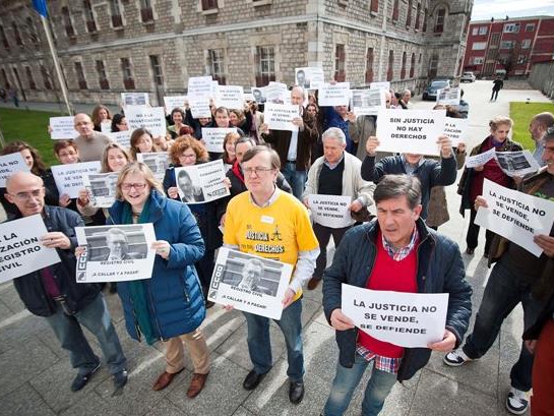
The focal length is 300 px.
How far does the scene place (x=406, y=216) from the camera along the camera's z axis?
1591mm

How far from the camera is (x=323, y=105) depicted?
6.17 meters

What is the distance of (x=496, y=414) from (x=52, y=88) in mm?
39033

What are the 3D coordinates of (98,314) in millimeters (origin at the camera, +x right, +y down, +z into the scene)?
(-1636, 978, 2758)

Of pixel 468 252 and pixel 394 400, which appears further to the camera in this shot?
pixel 468 252

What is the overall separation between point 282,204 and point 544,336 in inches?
74.2

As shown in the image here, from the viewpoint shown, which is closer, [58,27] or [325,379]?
[325,379]

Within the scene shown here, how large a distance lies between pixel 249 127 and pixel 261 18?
10.9 m

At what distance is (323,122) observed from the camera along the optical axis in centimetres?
648

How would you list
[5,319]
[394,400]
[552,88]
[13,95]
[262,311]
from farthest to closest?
1. [13,95]
2. [552,88]
3. [5,319]
4. [394,400]
5. [262,311]

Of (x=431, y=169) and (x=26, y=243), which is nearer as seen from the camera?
(x=26, y=243)

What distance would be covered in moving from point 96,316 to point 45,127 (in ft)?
61.5

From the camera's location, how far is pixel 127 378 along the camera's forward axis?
2933 mm

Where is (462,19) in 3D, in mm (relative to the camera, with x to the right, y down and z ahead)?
(18337, -18622, 28931)

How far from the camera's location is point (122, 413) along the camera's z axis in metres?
2.63

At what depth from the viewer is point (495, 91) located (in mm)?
22404

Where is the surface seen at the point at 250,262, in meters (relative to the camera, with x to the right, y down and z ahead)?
(-0.19, 0.39, 2.11)

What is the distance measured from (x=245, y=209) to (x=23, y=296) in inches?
77.4

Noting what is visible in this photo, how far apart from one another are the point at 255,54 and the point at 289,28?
2.41 metres

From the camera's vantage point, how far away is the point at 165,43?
62.9 ft

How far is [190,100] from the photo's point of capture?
637 centimetres

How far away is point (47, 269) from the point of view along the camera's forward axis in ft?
8.02

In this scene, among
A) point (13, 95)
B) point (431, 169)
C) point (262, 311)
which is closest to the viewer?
point (262, 311)
